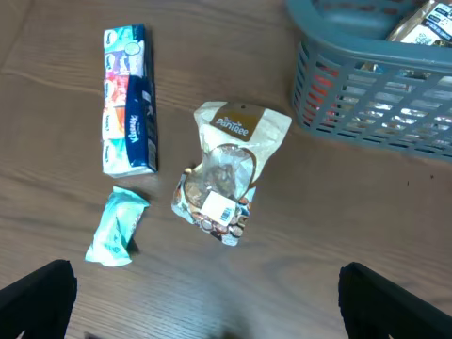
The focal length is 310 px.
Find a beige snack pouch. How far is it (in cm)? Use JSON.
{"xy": [242, 128], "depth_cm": 47.0}
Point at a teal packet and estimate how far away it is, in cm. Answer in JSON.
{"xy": [126, 205], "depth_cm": 46.0}
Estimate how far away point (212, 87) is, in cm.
55.0
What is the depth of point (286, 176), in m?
0.493
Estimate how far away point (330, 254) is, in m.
0.456
